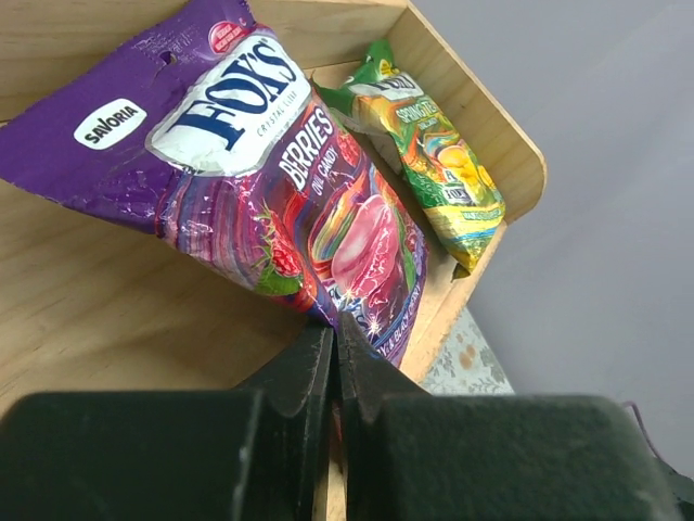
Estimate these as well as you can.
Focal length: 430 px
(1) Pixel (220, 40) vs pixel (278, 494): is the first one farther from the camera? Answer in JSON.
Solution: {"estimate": true}
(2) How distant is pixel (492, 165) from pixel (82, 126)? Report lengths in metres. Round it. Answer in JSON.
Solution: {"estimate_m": 0.30}
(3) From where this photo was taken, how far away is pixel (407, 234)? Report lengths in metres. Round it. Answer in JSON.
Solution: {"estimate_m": 0.17}
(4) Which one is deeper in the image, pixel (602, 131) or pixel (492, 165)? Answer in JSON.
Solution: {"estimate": "pixel (602, 131)"}
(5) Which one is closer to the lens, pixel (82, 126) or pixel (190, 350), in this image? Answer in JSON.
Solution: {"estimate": "pixel (82, 126)"}
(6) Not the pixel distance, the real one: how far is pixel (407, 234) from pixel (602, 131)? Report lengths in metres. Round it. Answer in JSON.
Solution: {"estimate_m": 0.86}
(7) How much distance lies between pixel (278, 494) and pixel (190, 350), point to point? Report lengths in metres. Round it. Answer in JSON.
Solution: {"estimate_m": 0.12}
